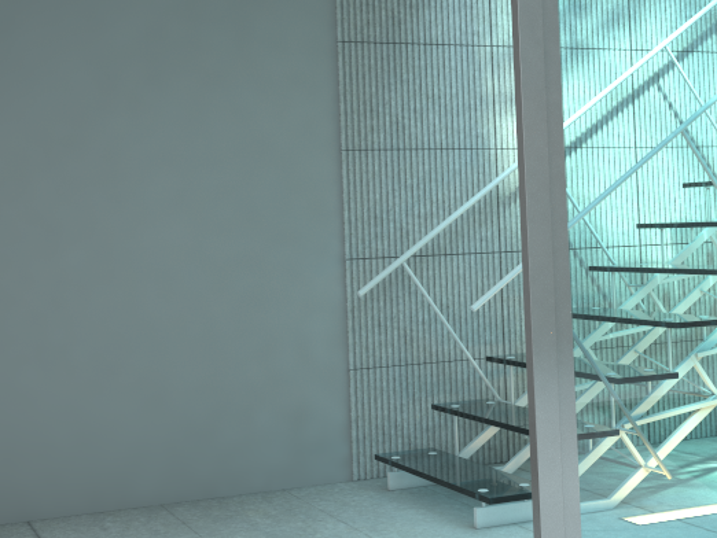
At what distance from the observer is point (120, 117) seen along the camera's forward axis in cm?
416

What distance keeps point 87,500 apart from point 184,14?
5.57 feet

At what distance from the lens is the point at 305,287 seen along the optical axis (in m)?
4.44

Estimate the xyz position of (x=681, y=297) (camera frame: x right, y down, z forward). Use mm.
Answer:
(705, 60, 2670)

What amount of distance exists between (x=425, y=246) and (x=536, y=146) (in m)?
2.12

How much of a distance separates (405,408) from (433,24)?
57.5 inches

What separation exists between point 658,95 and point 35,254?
7.42 feet

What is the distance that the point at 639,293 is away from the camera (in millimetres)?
2624

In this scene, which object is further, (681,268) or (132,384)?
(132,384)

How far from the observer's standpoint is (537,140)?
2508 millimetres

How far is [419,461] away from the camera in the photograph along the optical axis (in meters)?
4.26

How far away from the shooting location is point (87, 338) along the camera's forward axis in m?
4.13

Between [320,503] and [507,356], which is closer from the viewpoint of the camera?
[320,503]

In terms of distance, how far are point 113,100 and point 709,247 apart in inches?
88.0

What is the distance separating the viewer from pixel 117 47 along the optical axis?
4150 millimetres

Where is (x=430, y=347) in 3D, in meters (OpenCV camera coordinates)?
(0.27, 0.30, 4.63)

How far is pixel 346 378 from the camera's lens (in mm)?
4509

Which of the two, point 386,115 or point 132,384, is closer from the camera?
point 132,384

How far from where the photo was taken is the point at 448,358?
4.67 m

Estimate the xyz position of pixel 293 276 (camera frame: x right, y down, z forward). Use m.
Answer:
(-0.24, 0.03, 4.42)

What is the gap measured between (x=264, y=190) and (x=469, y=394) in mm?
1127

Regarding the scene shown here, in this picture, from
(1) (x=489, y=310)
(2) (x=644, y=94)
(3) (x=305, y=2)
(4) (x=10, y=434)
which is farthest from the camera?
(1) (x=489, y=310)

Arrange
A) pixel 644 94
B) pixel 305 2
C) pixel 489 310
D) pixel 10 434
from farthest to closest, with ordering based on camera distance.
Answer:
pixel 489 310
pixel 305 2
pixel 10 434
pixel 644 94
